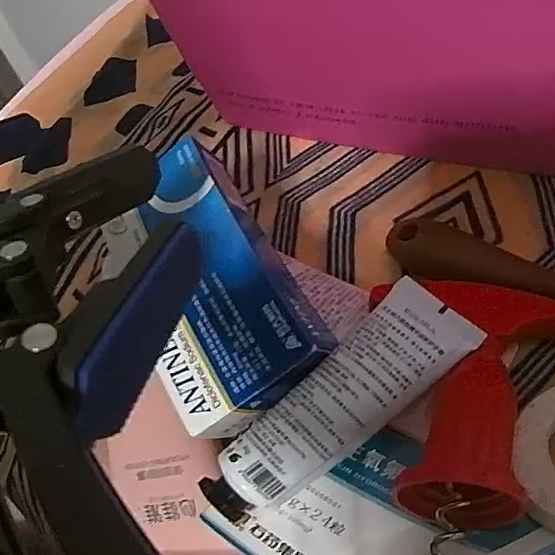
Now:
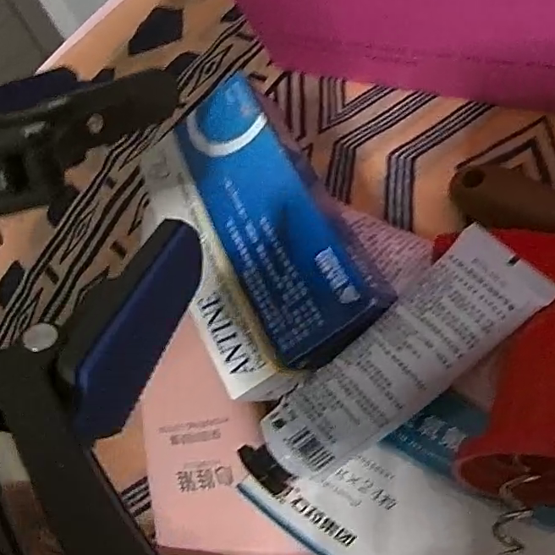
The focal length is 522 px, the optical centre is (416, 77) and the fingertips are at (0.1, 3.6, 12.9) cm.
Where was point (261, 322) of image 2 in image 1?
[215, 367]
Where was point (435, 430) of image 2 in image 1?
[376, 463]
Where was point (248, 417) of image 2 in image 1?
[206, 453]
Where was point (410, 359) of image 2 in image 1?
[349, 399]
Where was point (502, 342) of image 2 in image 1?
[435, 383]
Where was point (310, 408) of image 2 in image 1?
[261, 443]
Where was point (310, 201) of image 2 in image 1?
[255, 256]
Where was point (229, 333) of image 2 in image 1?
[186, 377]
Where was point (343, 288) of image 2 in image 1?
[286, 336]
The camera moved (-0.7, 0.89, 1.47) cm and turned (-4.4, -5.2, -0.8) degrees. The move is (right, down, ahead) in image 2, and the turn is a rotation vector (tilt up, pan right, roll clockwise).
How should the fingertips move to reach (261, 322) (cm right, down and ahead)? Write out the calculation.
Match in image 1: (215, 367)
Lens distortion: too large to triangulate
Depth by eye: about 14.2 cm
Right of the camera: about -4.7 cm
Down from the camera: about 7.5 cm
From the fingertips = (right, down, depth) - fingertips = (-4.7, 7.5, 14.2) - (0.1, 3.6, 12.9) = (-4.8, 3.9, 1.3) cm
Between the fingers? no
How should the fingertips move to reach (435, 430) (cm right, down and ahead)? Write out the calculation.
Match in image 1: (376, 463)
Lens distortion: too large to triangulate
Depth by eye: about 12.4 cm
Right of the camera: about 0.5 cm
Down from the camera: about 10.1 cm
From the fingertips = (right, down, depth) - fingertips = (0.5, 10.1, 12.4) - (0.1, 3.6, 12.9) = (0.4, 6.5, -0.5) cm
Between the fingers? no
